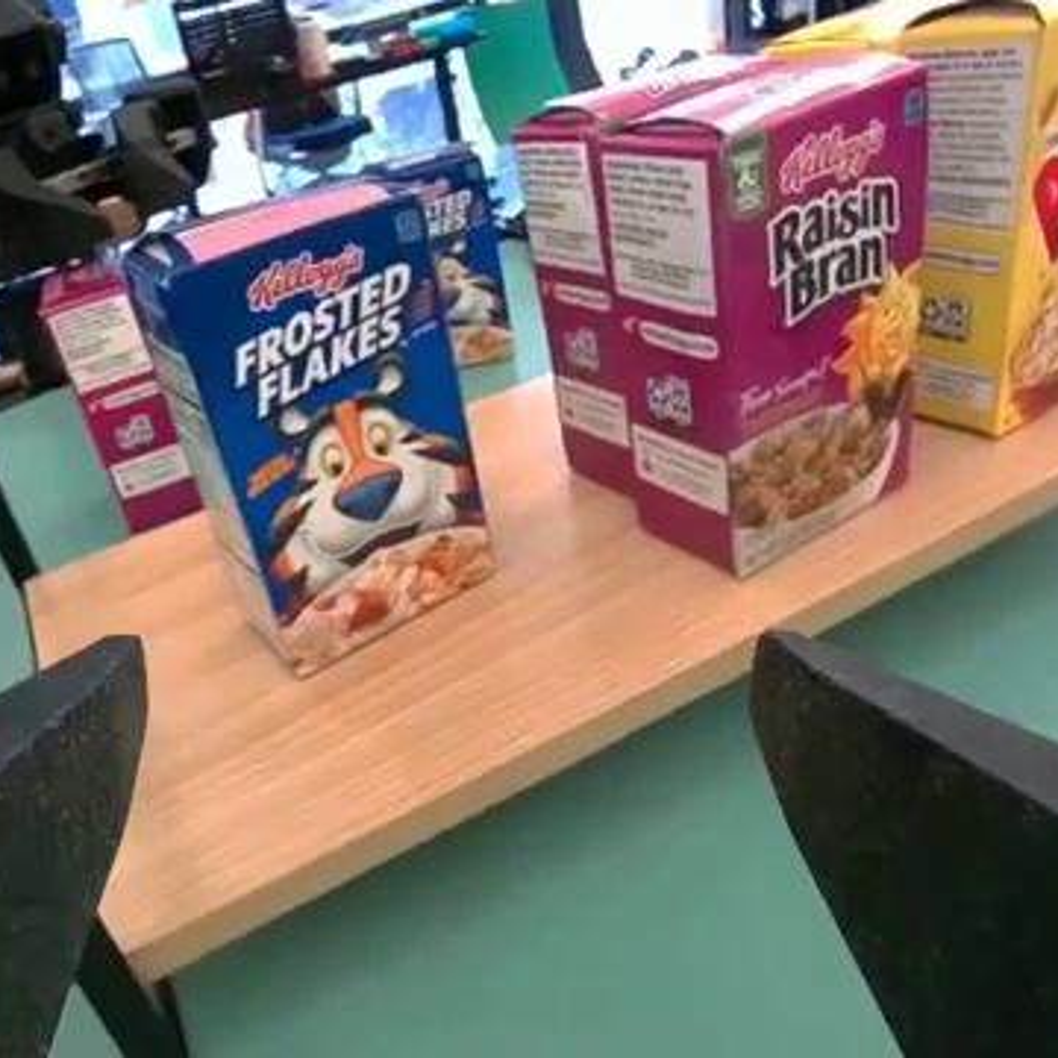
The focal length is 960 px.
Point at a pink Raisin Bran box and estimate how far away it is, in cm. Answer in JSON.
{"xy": [762, 177], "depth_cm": 21.6}
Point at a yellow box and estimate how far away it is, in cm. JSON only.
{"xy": [1050, 69], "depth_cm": 24.1}
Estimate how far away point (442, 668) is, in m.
0.263
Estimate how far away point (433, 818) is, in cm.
22.5
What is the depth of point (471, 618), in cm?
28.0
